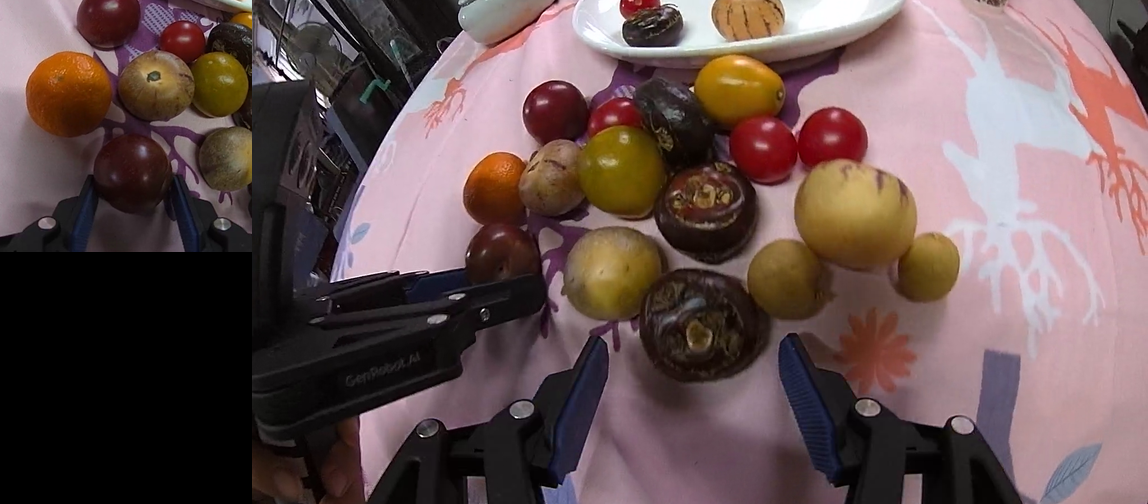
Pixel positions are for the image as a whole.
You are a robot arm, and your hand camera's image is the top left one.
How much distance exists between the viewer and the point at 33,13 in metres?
0.139

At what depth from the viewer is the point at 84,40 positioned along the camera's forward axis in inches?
5.43

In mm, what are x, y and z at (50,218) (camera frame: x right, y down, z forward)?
(-29, 36, 81)

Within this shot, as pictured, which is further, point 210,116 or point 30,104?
point 210,116

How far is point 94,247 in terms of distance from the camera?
11.7cm

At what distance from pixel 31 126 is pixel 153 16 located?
0.116 meters

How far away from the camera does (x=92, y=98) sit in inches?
4.28

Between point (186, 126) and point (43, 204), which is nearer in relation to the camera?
point (43, 204)

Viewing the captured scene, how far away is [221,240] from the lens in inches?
2.74

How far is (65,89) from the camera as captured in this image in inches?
4.07

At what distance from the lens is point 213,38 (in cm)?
13.9

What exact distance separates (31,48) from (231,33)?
12.9cm

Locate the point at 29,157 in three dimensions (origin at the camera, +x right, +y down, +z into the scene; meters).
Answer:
(-0.055, 0.018, 0.121)

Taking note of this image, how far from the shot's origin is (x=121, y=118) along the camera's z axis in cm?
13.2

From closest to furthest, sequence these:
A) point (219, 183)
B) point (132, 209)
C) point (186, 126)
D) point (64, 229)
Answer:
point (64, 229) → point (132, 209) → point (219, 183) → point (186, 126)

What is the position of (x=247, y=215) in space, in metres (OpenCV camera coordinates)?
(0.085, 0.064, 0.137)

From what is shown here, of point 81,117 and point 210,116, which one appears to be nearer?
point 81,117

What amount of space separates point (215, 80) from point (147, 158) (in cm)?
6.1

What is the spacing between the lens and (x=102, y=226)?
0.396ft

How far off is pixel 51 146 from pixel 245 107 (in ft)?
0.408

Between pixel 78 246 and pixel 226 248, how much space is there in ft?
0.170

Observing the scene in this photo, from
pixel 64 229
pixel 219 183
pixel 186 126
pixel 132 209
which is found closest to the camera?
pixel 64 229

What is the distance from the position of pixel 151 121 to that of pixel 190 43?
0.184ft
